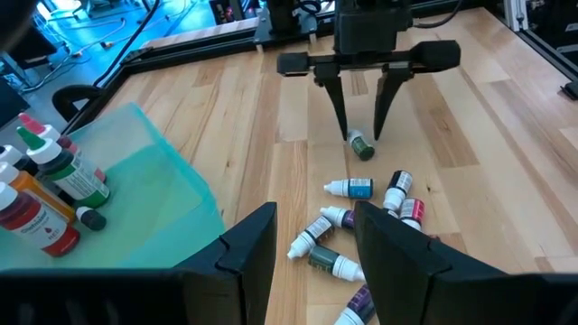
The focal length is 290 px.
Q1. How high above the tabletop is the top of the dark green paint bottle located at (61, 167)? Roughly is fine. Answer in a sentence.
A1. It reaches 4 inches.

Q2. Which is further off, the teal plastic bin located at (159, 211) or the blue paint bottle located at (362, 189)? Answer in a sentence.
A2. The teal plastic bin is the more distant one.

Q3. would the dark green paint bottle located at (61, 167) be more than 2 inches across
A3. nope

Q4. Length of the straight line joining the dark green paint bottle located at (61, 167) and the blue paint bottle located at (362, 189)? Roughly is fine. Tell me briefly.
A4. Estimated: 13 inches.

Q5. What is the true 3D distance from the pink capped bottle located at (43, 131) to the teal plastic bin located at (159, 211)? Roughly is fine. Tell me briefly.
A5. 6 inches or so.

